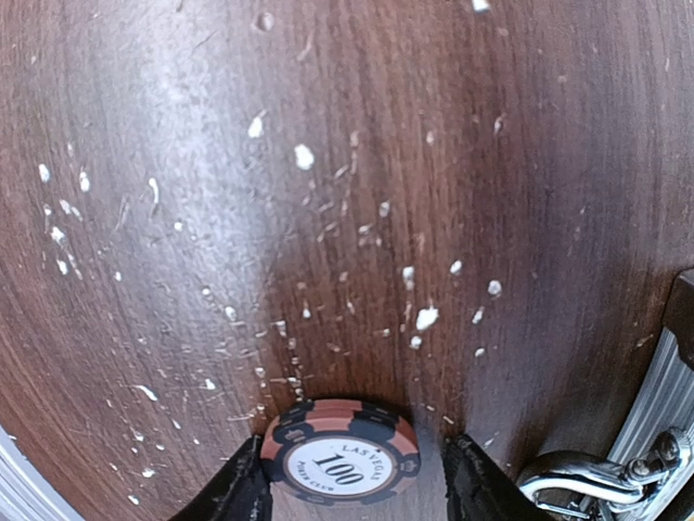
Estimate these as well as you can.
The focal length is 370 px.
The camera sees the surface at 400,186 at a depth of 64 millimetres.
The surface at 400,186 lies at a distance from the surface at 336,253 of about 17 millimetres.
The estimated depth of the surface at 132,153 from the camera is 61 millimetres.
